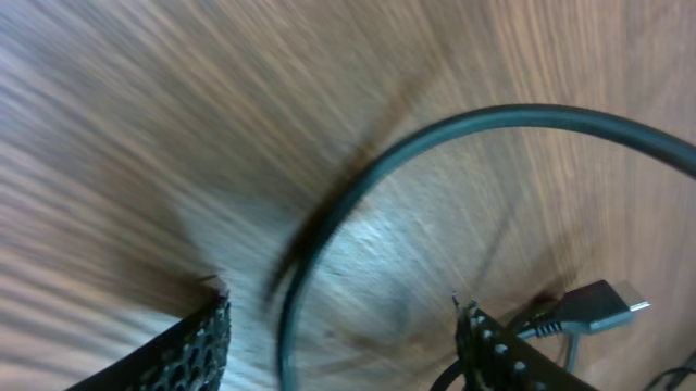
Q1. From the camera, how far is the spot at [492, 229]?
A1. 14.2 cm or so.

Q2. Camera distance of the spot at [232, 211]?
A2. 8.6 cm from the camera.

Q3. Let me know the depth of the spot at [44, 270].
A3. Estimated at 7.2 cm.

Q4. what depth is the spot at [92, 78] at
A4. It's 6.2 cm away.

